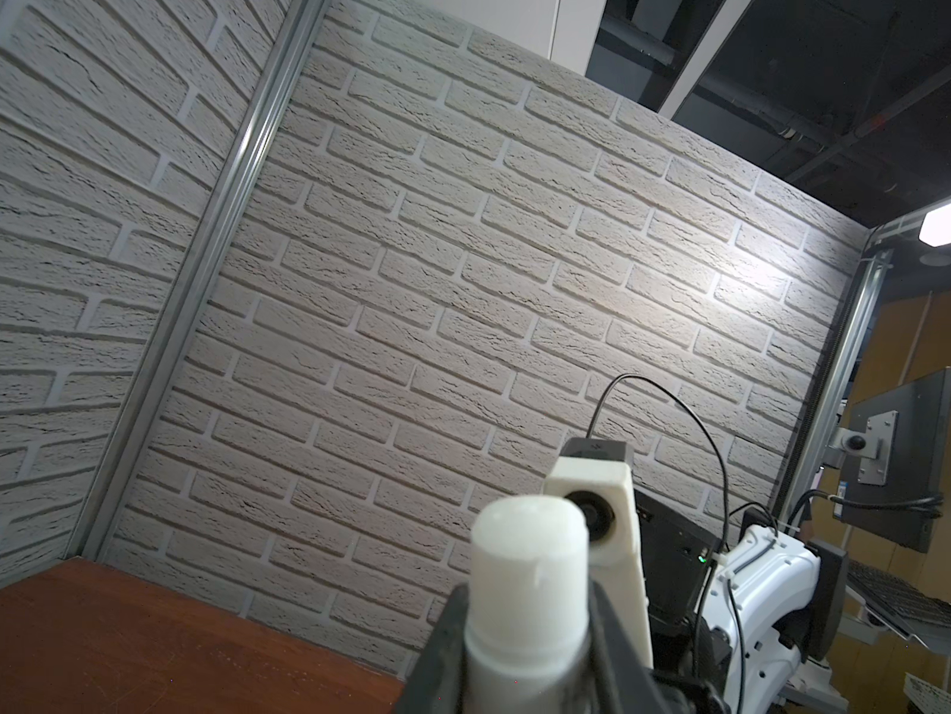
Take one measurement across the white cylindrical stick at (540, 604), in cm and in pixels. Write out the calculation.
Physical span: about 2.2 cm
Edge pixels: (469, 603), (587, 605)
Span in the image = sqrt((587 - 469)^2 + (605 - 603)^2) = 118 px
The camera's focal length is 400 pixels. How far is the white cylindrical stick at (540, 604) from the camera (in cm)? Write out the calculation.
Depth = focal length * physical span / span in the image = 400 * 2.2 / 118 = 7.5 cm
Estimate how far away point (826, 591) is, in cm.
37.9
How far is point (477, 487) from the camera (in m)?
0.665
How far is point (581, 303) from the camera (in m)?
0.670
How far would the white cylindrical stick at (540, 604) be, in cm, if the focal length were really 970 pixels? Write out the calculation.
Depth = focal length * physical span / span in the image = 970 * 2.2 / 118 = 18.1 cm
